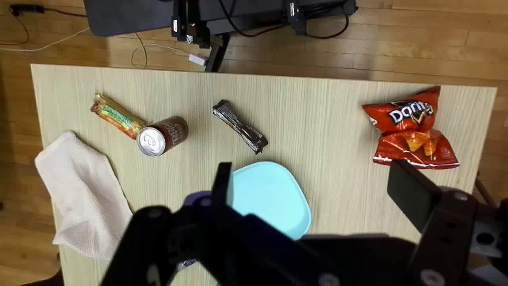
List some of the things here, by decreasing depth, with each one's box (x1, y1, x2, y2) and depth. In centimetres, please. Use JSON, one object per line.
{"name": "white power adapter", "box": [189, 54, 208, 66], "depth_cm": 123.9}
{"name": "white cloth", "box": [35, 131, 132, 259], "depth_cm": 63.1}
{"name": "light blue plate", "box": [227, 162, 311, 240], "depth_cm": 60.6}
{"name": "black snack bar", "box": [213, 100, 268, 154], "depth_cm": 55.7}
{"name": "brown soda can", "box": [137, 116, 189, 157], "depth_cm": 50.5}
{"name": "red chip bag", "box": [362, 86, 459, 169], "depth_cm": 47.9}

